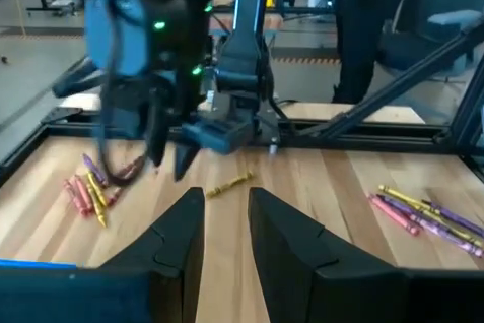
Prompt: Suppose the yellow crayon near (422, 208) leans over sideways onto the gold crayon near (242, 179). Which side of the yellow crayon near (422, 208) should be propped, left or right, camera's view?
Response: left

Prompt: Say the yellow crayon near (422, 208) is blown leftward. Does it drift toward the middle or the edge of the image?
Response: the middle

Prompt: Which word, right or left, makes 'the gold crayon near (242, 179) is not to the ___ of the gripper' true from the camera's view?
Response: left

